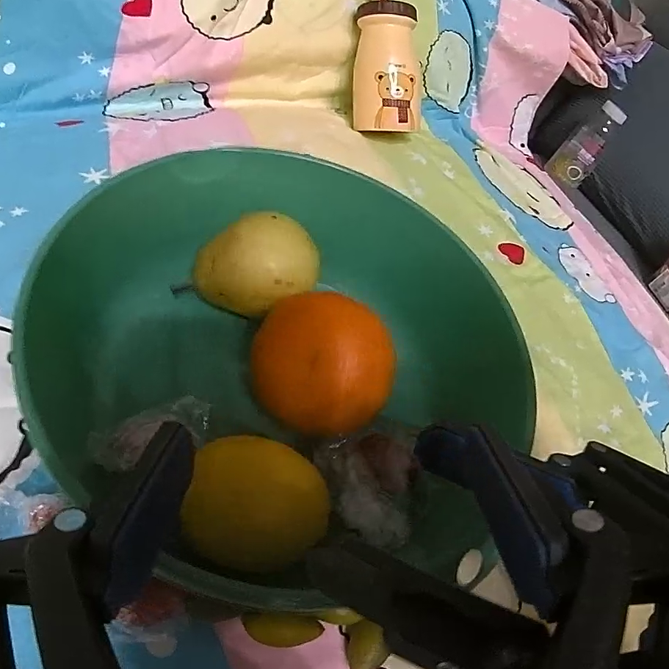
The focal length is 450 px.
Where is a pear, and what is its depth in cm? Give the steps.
Pixel: (258, 261)
Edges: (206, 302), (306, 232)
Span in pixels = sqrt((306 - 206)**2 + (302 - 232)**2) = 122 px
True span ~ 6.2 cm
Distance from the camera = focal length * true span / span in pixels = 450 * 6.2 / 122 = 22.9 cm
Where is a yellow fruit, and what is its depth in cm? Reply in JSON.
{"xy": [253, 501], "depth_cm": 14.0}
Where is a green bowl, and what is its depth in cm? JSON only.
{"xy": [98, 288], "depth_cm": 18.8}
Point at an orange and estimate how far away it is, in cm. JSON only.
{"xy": [323, 370], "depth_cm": 17.4}
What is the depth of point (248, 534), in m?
0.135
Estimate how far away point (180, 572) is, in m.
0.095
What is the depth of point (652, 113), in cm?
54.9
